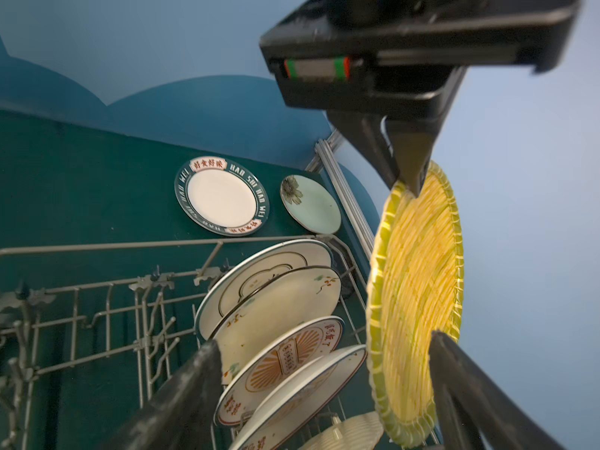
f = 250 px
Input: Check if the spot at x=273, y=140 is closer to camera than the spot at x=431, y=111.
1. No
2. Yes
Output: 1
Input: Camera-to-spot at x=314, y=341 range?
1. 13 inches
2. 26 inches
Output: 1
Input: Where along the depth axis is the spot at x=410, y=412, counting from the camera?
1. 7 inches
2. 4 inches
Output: 1
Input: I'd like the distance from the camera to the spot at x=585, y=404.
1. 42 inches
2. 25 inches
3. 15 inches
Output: 3
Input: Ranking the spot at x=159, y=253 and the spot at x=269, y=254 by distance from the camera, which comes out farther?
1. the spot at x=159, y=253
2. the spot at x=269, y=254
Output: 1
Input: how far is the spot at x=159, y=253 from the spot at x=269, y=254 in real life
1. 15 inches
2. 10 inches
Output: 2
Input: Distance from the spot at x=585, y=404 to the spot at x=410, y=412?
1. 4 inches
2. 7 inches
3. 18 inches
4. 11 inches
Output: 3
